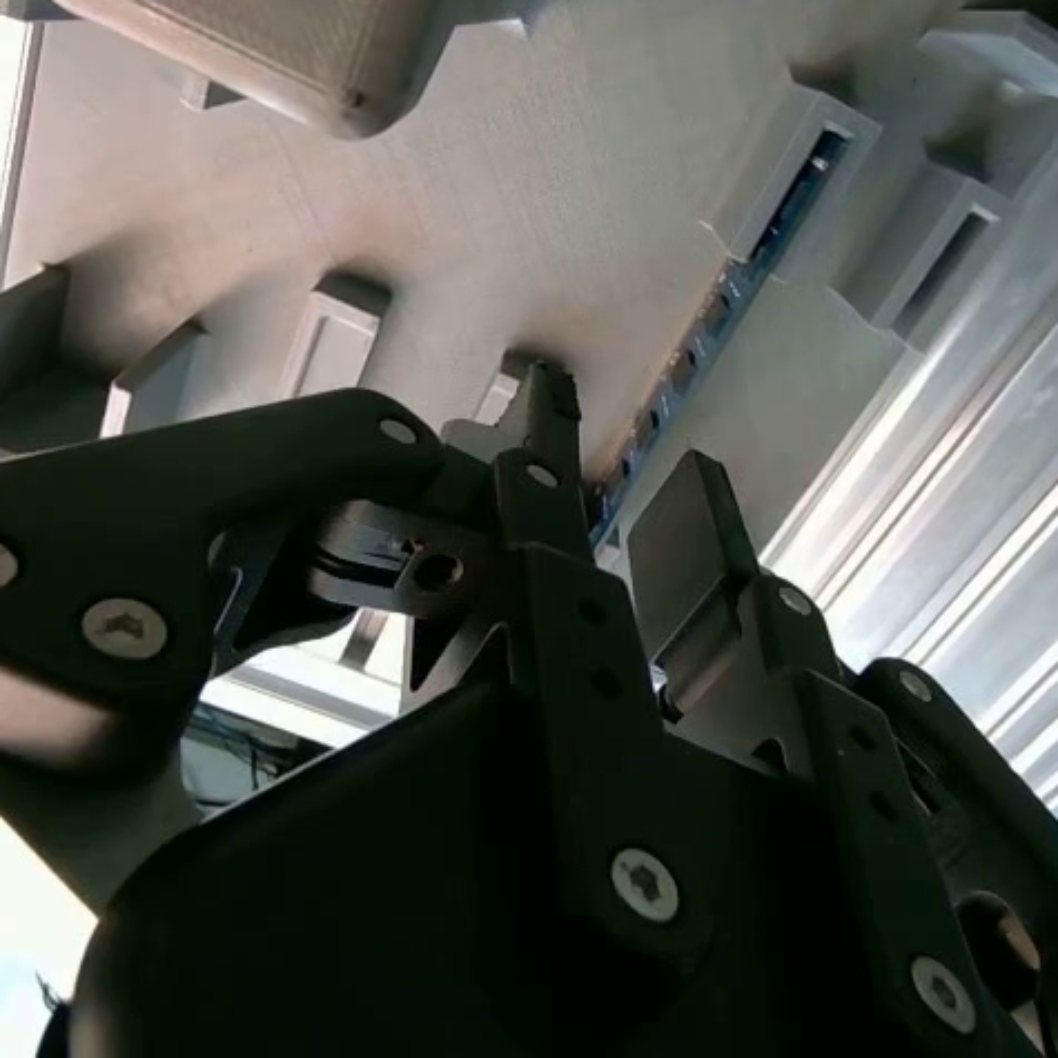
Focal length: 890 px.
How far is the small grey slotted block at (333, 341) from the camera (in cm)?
20.7
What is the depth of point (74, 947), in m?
0.061
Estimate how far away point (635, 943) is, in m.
0.060
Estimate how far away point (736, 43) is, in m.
0.185
